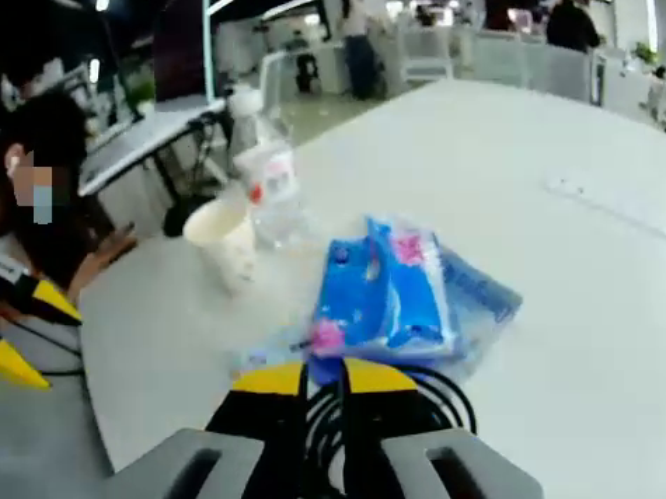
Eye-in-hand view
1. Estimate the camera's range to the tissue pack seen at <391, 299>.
From where the picture was taken, the tissue pack seen at <391, 299> is about 20.4 cm away.
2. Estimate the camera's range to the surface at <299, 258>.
From where the picture was taken, the surface at <299, 258> is about 32.0 cm away.
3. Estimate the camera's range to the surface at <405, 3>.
From where the picture was taken, the surface at <405, 3> is about 249.9 cm away.
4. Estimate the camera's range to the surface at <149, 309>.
From where the picture was taken, the surface at <149, 309> is about 29.7 cm away.
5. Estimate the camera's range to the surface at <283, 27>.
From where the picture was taken, the surface at <283, 27> is about 348.0 cm away.
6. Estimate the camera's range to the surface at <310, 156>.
From where the picture was taken, the surface at <310, 156> is about 51.9 cm away.
